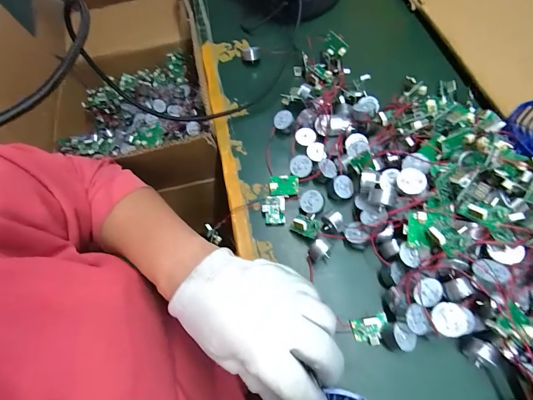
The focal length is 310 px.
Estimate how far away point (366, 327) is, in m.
0.259
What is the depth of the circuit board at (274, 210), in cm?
31.8
